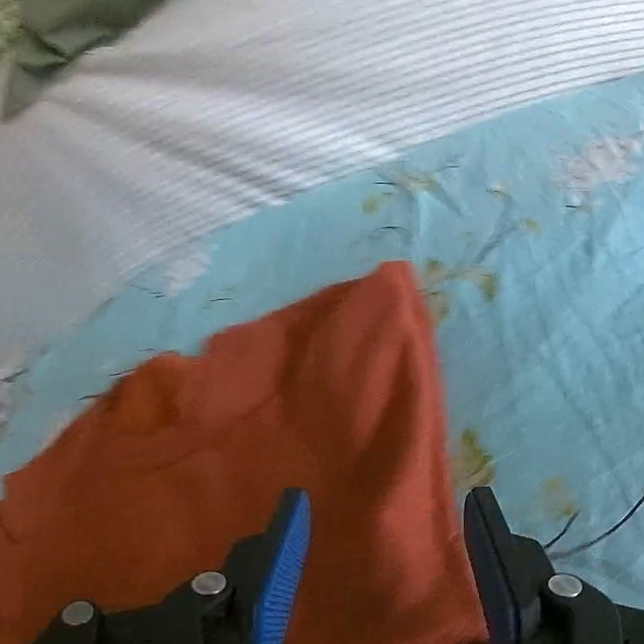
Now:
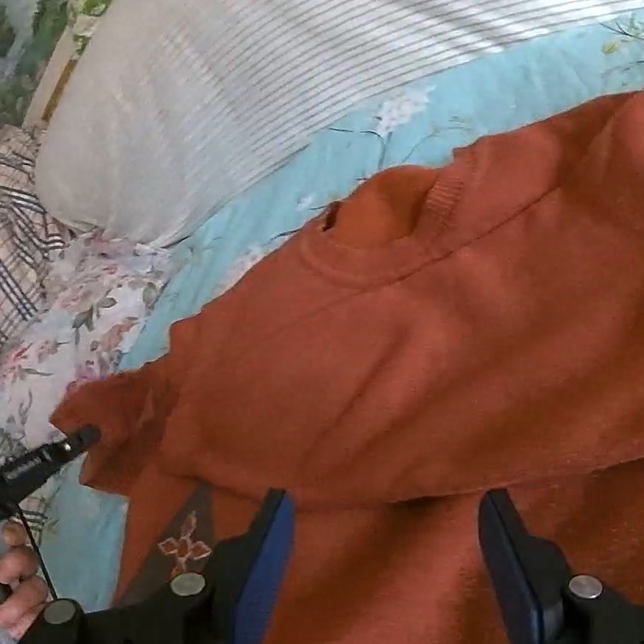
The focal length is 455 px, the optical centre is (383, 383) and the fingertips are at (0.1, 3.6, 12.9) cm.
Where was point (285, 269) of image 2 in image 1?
[85, 440]
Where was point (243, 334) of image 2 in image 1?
[57, 496]
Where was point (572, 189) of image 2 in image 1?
[290, 395]
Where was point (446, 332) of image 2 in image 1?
[187, 530]
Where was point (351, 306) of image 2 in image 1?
[126, 489]
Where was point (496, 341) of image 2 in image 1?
[215, 548]
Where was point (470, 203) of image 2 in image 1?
[208, 404]
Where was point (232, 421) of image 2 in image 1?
[50, 582]
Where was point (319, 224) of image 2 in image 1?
[107, 401]
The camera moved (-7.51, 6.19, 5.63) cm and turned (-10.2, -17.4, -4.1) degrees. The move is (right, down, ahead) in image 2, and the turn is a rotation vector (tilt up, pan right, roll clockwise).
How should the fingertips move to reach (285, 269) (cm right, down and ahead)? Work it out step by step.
Same point in image 1: (85, 440)
Lens distortion: too large to triangulate
Estimated depth ≈ 34.7 cm
Right of the camera ≈ -7.8 cm
Down from the camera ≈ -9.0 cm
Offset = (right, down, depth) - fingertips = (-7.8, -9.0, 34.7) - (0.1, 3.6, 12.9) = (-7.9, -12.6, 21.8) cm
Is that point where the fingertips would close? no
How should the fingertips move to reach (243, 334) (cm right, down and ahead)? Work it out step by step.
Same point in image 1: (57, 496)
Lens distortion: too large to triangulate
Estimated depth ≈ 35.9 cm
Right of the camera ≈ -11.5 cm
Down from the camera ≈ -4.0 cm
Offset = (right, down, depth) - fingertips = (-11.5, -4.0, 35.9) - (0.1, 3.6, 12.9) = (-11.6, -7.6, 23.0) cm
Is that point where the fingertips would close? no
